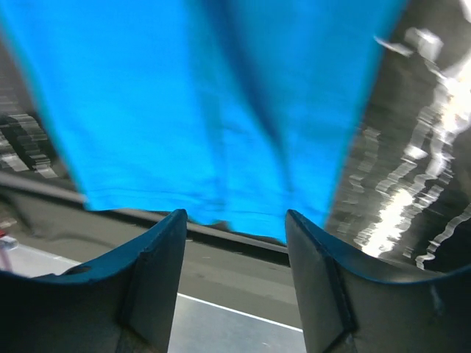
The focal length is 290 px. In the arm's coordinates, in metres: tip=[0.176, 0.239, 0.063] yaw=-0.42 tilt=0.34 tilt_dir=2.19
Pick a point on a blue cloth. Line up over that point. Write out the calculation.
Blue cloth: pixel (216, 109)
Where the gripper would land: (257, 162)
Error right in the image ≈ -0.026 m
Error up in the image ≈ 0.033 m
Image right, in the arm's axes = (cos(yaw), sin(yaw)) = (cos(-0.42), sin(-0.42)) = (0.913, -0.408)
Image up, in the arm's axes = (-sin(yaw), cos(yaw)) = (0.408, 0.913)
Move = error right · image right + error up · image up = -0.026 · (0.913, -0.408) + 0.033 · (0.408, 0.913) = (-0.010, 0.041) m
New position = tip + move = (0.176, 0.239) + (-0.010, 0.041) = (0.166, 0.280) m
Distance to move = √((-0.010)² + 0.041²) = 0.042 m
Lined up already (within 0.02 m)? 0.042 ≥ 0.02, so no
